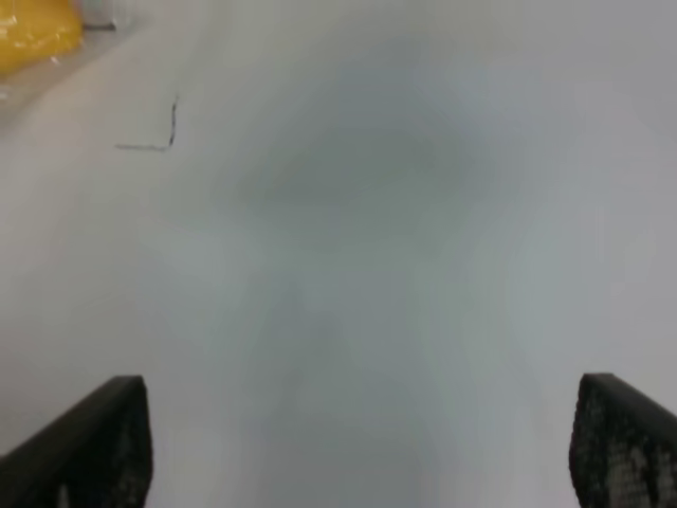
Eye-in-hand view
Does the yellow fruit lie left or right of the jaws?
Left
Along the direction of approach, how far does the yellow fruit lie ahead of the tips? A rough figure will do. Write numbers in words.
Thirteen inches
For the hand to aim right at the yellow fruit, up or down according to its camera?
Up
